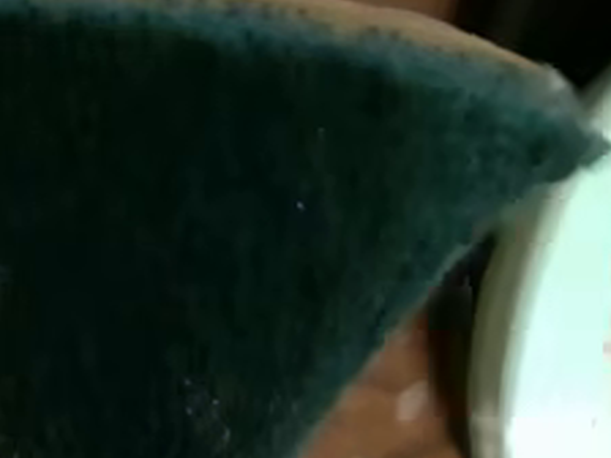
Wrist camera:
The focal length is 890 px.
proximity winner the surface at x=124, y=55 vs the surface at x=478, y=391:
surface at x=124, y=55
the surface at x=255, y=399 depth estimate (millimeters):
78
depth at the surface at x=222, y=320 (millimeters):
76
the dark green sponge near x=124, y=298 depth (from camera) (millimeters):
74
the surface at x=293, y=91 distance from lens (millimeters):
76
